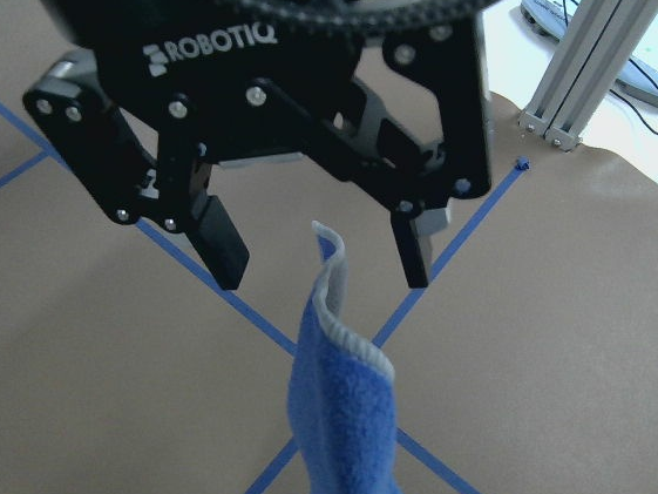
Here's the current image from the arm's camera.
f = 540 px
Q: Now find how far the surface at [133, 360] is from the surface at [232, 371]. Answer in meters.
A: About 0.086 m apart.
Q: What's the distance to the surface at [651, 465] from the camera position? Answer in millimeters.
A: It's about 440 mm away.
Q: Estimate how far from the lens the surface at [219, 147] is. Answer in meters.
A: I'd say 0.170 m.
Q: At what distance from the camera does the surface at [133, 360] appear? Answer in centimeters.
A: That's 45.8 cm.
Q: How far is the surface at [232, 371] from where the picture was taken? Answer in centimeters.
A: The camera is 45.9 cm from the surface at [232, 371].
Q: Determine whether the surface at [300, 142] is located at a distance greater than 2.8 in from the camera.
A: yes
